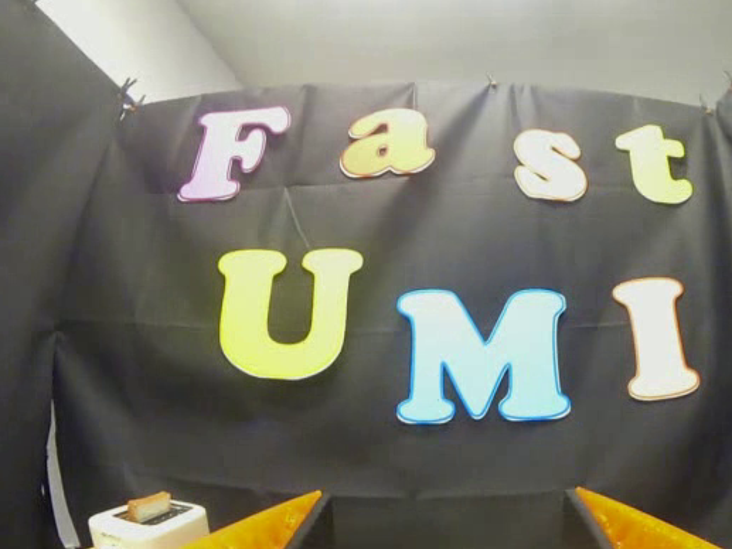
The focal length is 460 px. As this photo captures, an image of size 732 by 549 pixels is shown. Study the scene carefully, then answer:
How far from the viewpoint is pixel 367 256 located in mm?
963

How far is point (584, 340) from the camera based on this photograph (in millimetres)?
790

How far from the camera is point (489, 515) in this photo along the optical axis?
70.4 cm

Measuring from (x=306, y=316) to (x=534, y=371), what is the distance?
464 millimetres

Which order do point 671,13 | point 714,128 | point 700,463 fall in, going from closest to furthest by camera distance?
point 700,463
point 714,128
point 671,13

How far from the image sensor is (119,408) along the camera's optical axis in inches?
37.75

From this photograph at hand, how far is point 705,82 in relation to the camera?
6.101 ft

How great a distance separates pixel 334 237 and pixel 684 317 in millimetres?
753

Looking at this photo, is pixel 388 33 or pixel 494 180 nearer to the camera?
pixel 494 180

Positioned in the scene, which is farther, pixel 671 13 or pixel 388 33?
pixel 388 33

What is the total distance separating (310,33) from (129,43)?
43.22 inches

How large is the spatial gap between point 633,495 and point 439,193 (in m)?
0.811

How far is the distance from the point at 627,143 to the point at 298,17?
7.417ft

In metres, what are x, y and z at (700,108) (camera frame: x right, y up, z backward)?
(0.870, 0.559, -0.948)

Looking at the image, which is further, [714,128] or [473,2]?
[473,2]

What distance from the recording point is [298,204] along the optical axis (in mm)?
1068

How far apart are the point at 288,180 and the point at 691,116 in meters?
1.067

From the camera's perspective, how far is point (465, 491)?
2.405ft

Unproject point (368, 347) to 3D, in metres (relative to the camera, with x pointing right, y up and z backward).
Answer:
(0.003, -0.160, -0.883)

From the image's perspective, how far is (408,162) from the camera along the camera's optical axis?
1.050 metres

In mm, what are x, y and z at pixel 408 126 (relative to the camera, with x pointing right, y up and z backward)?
(92, 424, -1101)

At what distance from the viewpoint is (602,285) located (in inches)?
32.44

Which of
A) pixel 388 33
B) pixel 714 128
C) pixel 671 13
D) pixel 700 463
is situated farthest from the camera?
pixel 388 33
